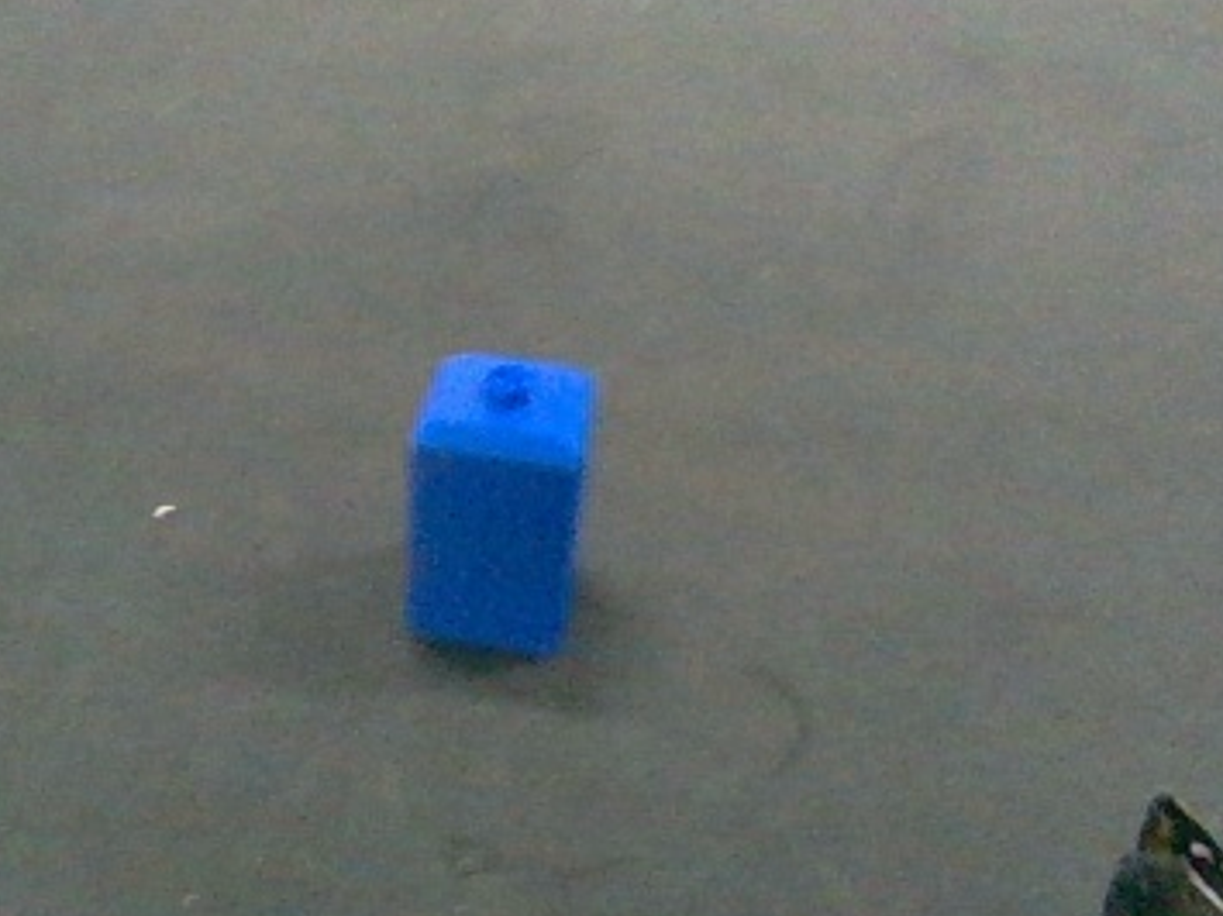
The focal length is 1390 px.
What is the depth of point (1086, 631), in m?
0.42
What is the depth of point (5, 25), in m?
0.87
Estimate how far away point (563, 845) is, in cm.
34.5
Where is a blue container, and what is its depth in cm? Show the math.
Position in the image: (501, 432)
Endpoints: (475, 645), (512, 358)
Apparent size = √((512 − 475)² + (645 − 358)²) = 289 px
True size ≈ 8.3 cm
Distance from the camera = focal length × true size / apparent size = 1390 × 8.3 / 289 = 39.9 cm
